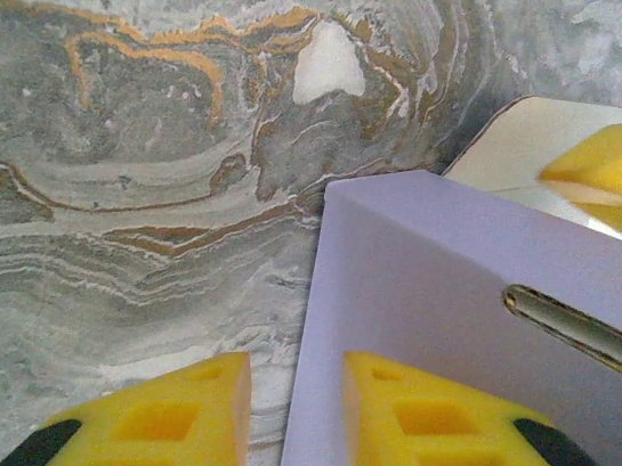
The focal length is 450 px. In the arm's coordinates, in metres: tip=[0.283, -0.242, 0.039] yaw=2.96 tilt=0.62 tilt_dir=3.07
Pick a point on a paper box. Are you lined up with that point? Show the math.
Paper box: at (421, 251)
Where the gripper would land, going straight down: (235, 317)
Gap right in the picture ~ 0.024 m
Gap up in the picture ~ 0.027 m
Picture right, in the arm's axes = (cos(yaw), sin(yaw)) = (cos(2.96), sin(2.96)) = (-0.984, 0.181)
Picture up, in the arm's axes = (-sin(yaw), cos(yaw)) = (-0.181, -0.984)
Move = gap right * picture right + gap up * picture up = 0.024 * (-0.984, 0.181) + 0.027 * (-0.181, -0.984) = (-0.029, -0.022) m
New position = tip + move = (0.283, -0.242) + (-0.029, -0.022) = (0.254, -0.264) m
Distance to move = sqrt((-0.029)**2 + (-0.022)**2) = 0.036 m
Lined up (within 0.02 m)? 0.036 >= 0.02, so no
